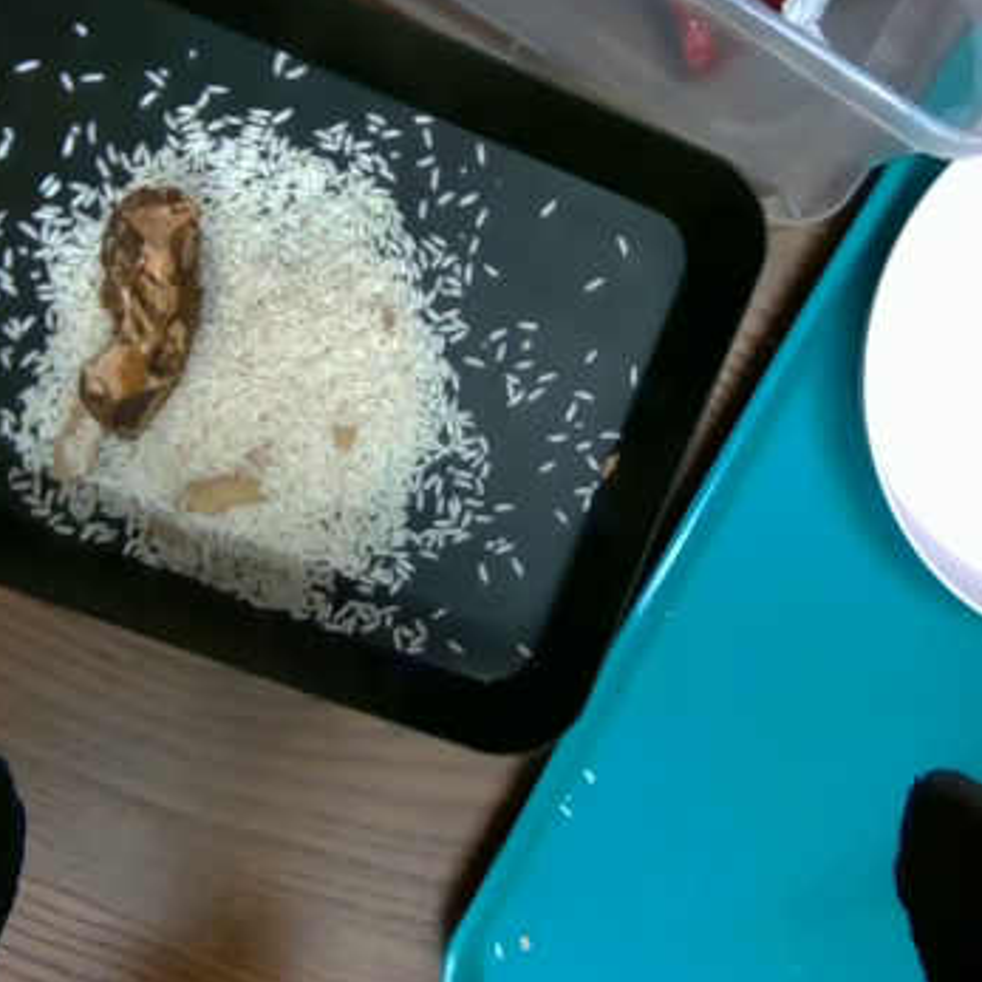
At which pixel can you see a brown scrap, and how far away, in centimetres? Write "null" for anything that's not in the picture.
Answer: (145,307), 26.4 cm
